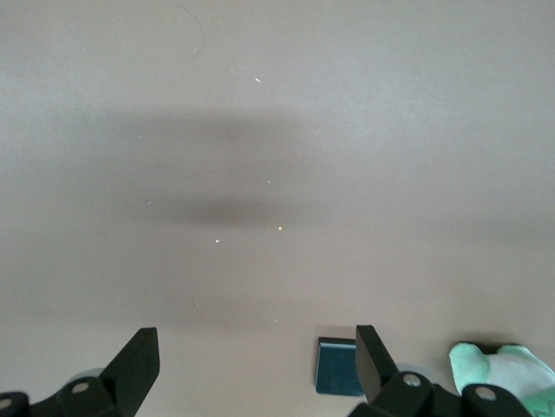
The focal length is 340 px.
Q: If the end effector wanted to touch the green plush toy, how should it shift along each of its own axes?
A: It's 288 mm to the right, 153 mm down and 208 mm forward.
